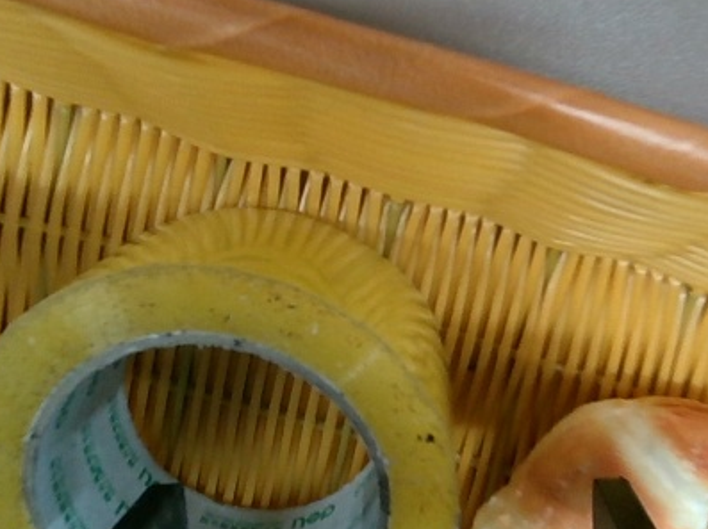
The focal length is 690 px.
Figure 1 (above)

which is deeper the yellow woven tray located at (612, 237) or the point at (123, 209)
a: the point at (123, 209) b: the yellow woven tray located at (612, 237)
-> a
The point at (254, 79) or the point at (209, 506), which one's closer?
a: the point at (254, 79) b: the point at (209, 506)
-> a
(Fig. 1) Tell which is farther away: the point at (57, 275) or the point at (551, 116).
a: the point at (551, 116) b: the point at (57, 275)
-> b
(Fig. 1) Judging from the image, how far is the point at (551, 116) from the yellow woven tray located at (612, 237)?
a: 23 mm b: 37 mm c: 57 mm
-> c
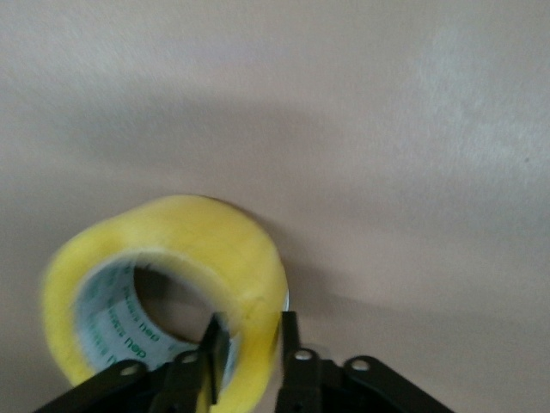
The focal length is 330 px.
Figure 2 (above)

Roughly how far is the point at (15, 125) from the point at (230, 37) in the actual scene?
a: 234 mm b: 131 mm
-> b
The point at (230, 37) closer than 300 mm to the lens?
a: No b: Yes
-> b
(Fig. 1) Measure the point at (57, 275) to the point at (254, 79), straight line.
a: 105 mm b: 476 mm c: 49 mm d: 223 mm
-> a
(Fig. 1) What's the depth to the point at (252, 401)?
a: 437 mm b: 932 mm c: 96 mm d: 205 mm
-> d
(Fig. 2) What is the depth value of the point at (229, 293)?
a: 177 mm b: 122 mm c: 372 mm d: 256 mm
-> b
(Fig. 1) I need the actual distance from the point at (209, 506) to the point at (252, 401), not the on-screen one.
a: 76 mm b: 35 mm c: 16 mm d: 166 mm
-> b
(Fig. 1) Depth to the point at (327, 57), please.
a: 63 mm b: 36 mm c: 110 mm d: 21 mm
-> c
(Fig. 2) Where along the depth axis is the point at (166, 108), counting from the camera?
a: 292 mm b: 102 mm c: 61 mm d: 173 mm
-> d
